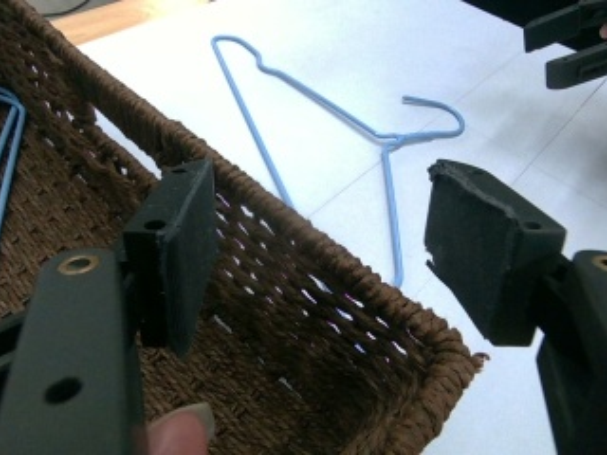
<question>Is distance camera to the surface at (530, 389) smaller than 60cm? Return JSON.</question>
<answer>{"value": true}</answer>
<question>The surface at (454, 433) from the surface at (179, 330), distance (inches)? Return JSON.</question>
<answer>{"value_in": 7.5}</answer>
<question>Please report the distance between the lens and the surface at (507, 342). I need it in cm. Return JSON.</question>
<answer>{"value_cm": 8.8}</answer>
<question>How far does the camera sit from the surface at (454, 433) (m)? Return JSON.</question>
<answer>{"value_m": 0.218}</answer>
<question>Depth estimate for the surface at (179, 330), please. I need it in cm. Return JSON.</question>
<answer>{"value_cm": 8.4}</answer>
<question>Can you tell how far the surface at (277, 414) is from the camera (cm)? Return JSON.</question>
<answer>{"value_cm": 21.0}</answer>
